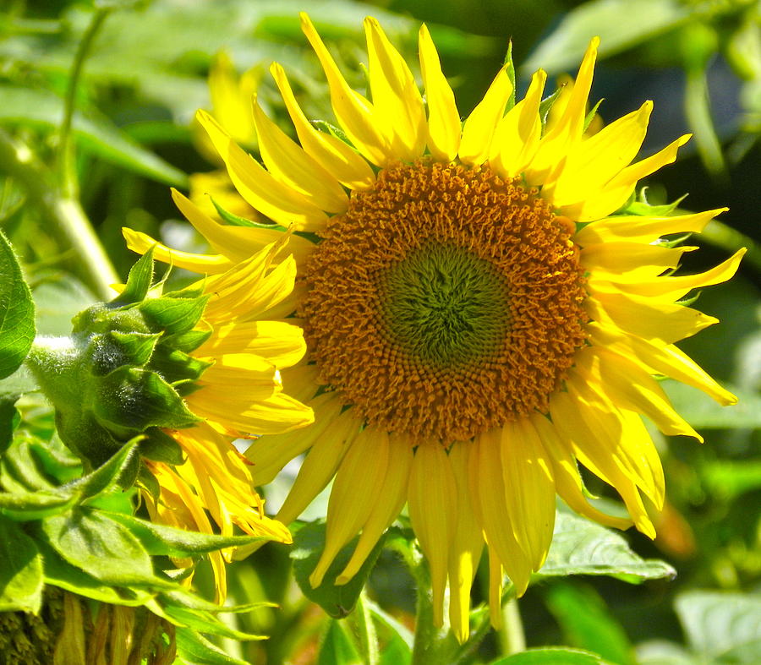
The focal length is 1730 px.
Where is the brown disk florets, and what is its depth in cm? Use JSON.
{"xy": [444, 302], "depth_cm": 55.0}
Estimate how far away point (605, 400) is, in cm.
52.5
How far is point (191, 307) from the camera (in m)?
0.484
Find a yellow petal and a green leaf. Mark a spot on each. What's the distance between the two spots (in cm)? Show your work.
Yellow petal: at (463, 544), depth ≈ 53.0 cm
Green leaf: at (178, 538), depth ≈ 46.0 cm
Offset in the image plane ≈ 8.0 cm
Depth offset = 53.0 - 46.0 = 7.0 cm
Straight-line distance = √(offset in the image plane² + depth offset²) = √(8.0² + 7.0²) = 10.6 cm
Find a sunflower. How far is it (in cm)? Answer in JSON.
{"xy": [465, 314], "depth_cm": 54.9}
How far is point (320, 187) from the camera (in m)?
0.541
